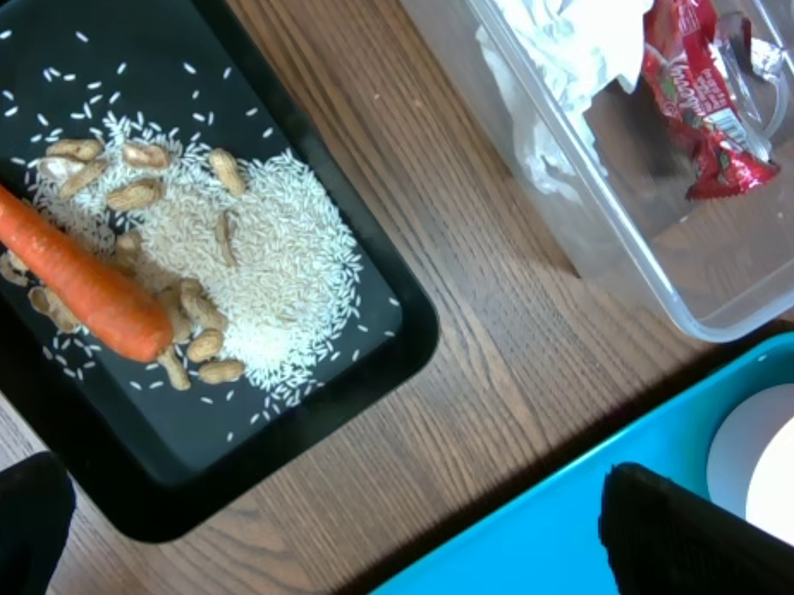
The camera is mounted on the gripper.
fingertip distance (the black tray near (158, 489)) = 0.245 m
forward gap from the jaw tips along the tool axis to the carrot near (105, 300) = 0.162 m
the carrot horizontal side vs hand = left
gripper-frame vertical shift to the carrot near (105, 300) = 0.049 m down
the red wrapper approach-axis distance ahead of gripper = 0.182 m
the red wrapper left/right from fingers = 0.165 m to the right
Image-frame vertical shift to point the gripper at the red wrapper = up
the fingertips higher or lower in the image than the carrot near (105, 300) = lower
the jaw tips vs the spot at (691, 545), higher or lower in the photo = higher
